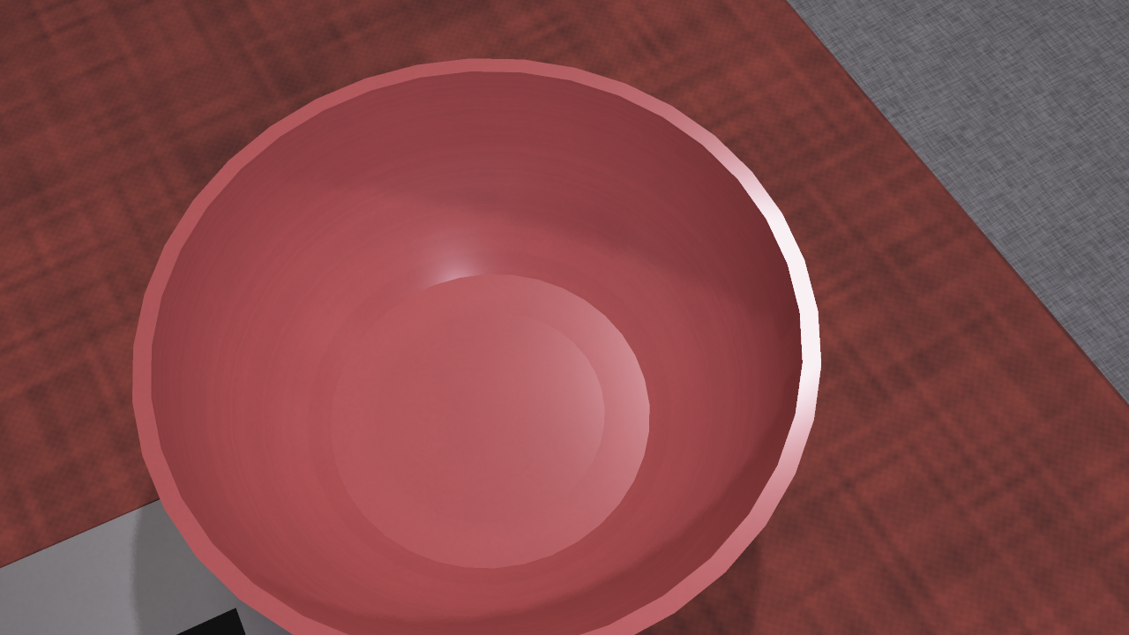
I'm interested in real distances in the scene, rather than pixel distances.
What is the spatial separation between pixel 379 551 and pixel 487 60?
0.09 meters

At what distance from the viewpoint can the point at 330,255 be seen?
0.25 meters

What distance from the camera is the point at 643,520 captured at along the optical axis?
0.23 meters

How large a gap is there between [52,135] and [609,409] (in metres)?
0.14

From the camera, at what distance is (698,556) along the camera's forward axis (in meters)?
0.21

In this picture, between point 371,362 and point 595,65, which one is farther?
point 595,65

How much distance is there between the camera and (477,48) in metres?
0.29

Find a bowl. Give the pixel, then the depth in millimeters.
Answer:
(476, 358), 249 millimeters

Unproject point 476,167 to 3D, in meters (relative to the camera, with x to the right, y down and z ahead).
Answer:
(-0.017, -0.029, 0.252)

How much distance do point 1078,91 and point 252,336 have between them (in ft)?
3.29

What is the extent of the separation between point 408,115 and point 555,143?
28 millimetres

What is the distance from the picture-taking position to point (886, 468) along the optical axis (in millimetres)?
245

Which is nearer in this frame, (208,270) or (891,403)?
(208,270)

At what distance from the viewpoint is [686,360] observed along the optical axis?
0.24 m

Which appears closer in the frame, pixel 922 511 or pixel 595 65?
pixel 922 511

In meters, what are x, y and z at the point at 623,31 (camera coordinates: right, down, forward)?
(0.013, -0.065, 0.295)

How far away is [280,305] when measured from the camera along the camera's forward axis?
24.3 cm

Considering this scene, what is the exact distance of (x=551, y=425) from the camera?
243mm
